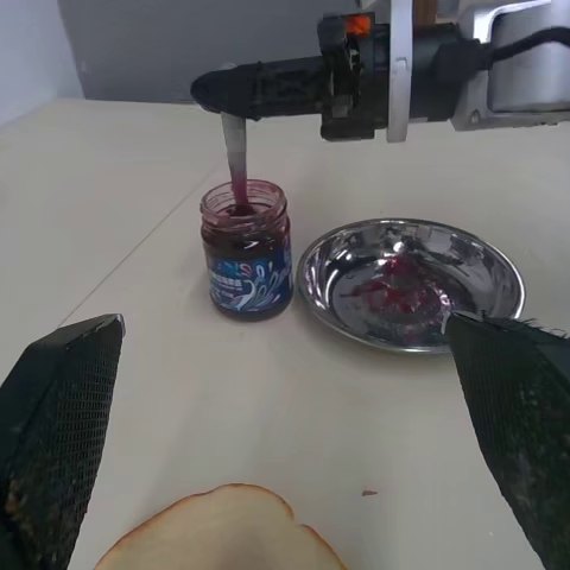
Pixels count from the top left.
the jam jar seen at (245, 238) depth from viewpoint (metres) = 0.280
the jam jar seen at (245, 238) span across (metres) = 0.053
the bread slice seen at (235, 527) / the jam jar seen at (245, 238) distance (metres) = 0.155
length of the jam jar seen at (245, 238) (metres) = 0.078
